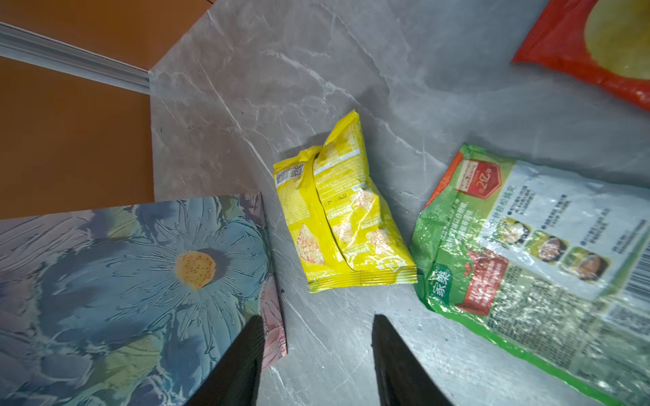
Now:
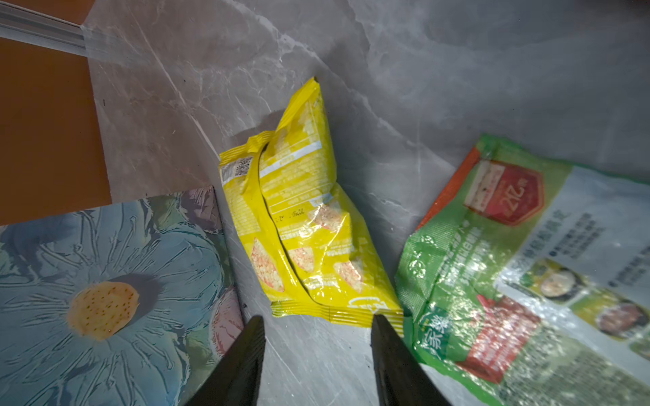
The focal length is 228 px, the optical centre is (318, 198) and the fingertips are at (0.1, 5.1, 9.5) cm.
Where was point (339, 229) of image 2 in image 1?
[371, 207]
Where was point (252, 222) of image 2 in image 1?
[302, 210]
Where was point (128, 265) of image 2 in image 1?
[207, 242]
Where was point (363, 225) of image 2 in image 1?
[387, 207]
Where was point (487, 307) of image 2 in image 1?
[475, 258]
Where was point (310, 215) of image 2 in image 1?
[351, 198]
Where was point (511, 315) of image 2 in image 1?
[490, 261]
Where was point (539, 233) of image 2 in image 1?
[500, 201]
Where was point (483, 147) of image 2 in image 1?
[464, 151]
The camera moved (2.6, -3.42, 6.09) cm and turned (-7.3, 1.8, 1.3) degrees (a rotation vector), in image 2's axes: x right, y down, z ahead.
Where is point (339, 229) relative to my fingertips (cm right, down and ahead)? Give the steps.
In image 1: (371, 207)
Lens distortion: small
Without the rotation = (371, 207) rotated by (7.3, -1.8, -1.3) degrees = (364, 177)
Shift in y = 177 - 229 = -52 px
Pixels from centre = 177 - 198 = -21 px
Depth = (focal length * move down - pixels from centre * move ahead) / shift = (228 * (-3.42) - (-21) * 6.09) / (-52) = (-779.76 - (-127.89)) / (-52) = -651.87 / (-52) = 12.5 cm
Right of the camera = (x - centre x) * depth / focal length = (339 - 318) * 12.5 / 228 = 1.2 cm
Down from the camera = (y - centre y) * depth / focal length = (229 - 198) * 12.5 / 228 = 1.7 cm
From the fingertips = (right, down, depth) - fingertips = (1.2, 1.7, 12.5) - (0.1, 5.1, 9.5) = (1.1, -3.4, 3.0) cm
Would closing now pinch that exact spot? no
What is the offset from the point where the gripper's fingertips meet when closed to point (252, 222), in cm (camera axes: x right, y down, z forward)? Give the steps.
In image 1: (302, 210)
Lens distortion: small
Without the rotation = (302, 210) rotated by (7.3, -1.8, -1.3) degrees = (295, 181)
Shift in x = 295 - 252 = 43 px
Pixels from centre = 295 - 318 = -23 px
Depth = (focal length * move right - pixels from centre * move ahead) / shift = (228 * 2.6 - (-23) * 6.09) / 43 = (592.8 - (-140.07)) / 43 = 732.87 / 43 = 17.0 cm
Right of the camera = (x - centre x) * depth / focal length = (252 - 318) * 17.0 / 228 = -4.9 cm
Down from the camera = (y - centre y) * depth / focal length = (222 - 198) * 17.0 / 228 = 1.8 cm
From the fingertips = (right, down, depth) - fingertips = (-4.9, 1.8, 17.0) - (0.1, 5.1, 9.5) = (-5.0, -3.3, 7.5) cm
Would closing now pinch that exact spot? no
